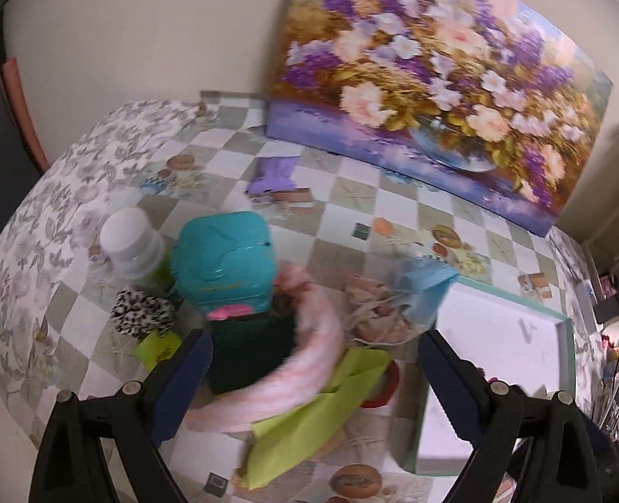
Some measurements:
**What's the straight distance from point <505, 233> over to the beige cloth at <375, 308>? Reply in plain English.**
About 32.2 centimetres.

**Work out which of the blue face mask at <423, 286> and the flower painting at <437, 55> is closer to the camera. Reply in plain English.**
The blue face mask is closer to the camera.

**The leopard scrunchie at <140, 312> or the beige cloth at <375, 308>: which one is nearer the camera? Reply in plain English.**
That's the leopard scrunchie.

